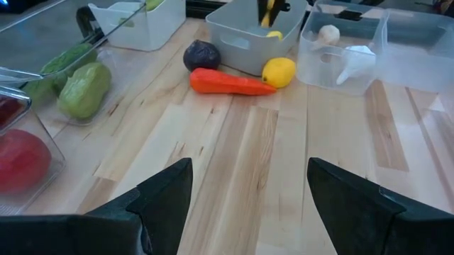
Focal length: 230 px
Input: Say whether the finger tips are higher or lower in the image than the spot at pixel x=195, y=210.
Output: higher
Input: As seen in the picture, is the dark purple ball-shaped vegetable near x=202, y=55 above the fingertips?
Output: yes
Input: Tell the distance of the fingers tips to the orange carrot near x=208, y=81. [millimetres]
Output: 281 mm
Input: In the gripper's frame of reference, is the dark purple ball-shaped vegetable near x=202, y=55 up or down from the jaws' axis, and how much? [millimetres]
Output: 41 mm up
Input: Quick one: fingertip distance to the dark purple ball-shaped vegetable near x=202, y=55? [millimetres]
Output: 318 mm
